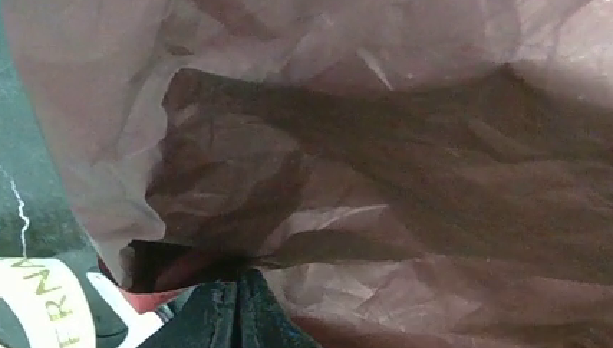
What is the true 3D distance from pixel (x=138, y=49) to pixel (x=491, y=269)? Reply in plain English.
Going straight from pixel (x=138, y=49) to pixel (x=491, y=269) covers 0.093 m.

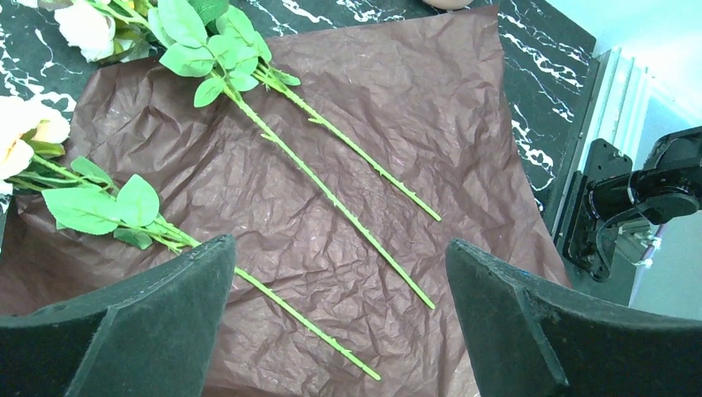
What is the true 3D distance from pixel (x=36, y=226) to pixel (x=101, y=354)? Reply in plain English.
Going straight from pixel (x=36, y=226) to pixel (x=101, y=354) covers 0.306 m.

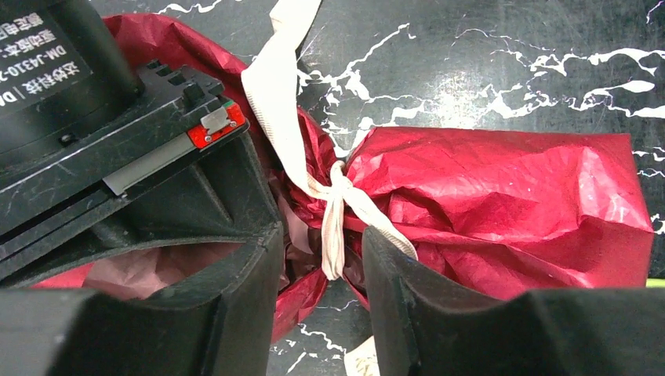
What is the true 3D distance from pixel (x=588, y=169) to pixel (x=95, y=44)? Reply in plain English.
Going straight from pixel (x=588, y=169) to pixel (x=95, y=44) covers 0.185 m.

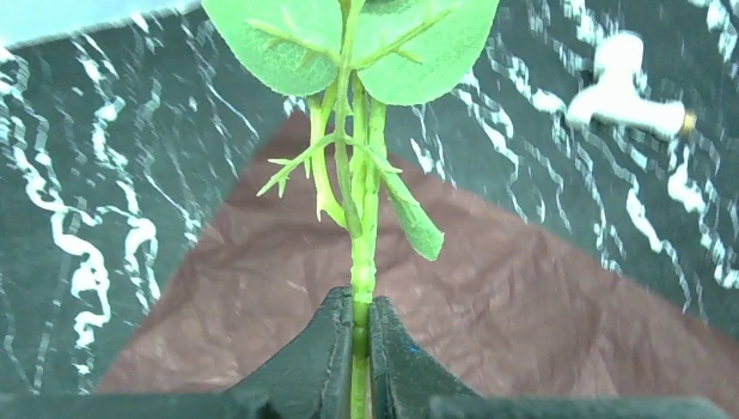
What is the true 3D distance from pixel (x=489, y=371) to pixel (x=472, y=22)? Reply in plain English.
Going straight from pixel (x=489, y=371) to pixel (x=472, y=22) covers 0.295 m.

